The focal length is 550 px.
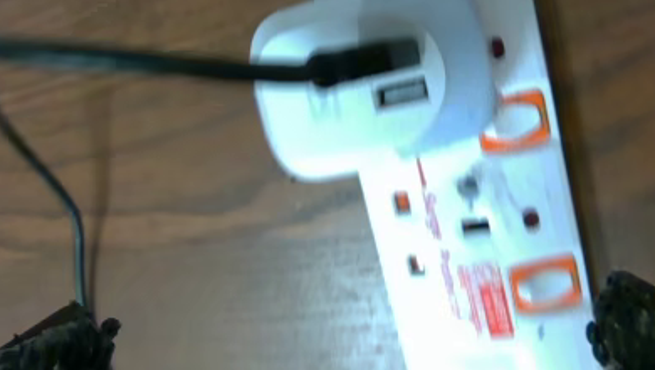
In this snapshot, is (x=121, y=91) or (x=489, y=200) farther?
(x=121, y=91)

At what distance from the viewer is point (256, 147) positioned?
0.228 metres

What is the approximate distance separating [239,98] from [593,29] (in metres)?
0.134

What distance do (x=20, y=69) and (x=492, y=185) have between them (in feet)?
0.751

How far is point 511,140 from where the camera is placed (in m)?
0.167

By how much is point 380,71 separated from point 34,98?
0.217 metres

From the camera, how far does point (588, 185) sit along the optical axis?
187mm

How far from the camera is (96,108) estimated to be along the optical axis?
252 mm

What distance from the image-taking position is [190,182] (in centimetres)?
24.5

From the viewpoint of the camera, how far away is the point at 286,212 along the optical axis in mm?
232

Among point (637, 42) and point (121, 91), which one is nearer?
point (637, 42)

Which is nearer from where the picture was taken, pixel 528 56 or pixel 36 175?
pixel 528 56

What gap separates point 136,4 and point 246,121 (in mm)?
71

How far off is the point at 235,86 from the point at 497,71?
0.355 ft

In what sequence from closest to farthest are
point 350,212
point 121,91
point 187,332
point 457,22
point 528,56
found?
point 457,22
point 528,56
point 350,212
point 121,91
point 187,332

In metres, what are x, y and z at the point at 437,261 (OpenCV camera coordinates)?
(0.037, 0.025, 0.186)

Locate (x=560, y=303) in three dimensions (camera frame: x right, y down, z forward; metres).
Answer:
(0.075, 0.038, 0.179)

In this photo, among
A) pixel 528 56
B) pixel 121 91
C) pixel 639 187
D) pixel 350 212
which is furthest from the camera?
pixel 121 91

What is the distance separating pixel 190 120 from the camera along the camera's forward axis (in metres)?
0.236

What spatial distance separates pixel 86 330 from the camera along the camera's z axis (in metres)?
0.093

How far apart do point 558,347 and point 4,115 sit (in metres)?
0.272

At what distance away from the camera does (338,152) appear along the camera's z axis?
0.152 meters

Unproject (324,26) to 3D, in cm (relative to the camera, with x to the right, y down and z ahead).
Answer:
(-0.1, -4.2, 14.1)
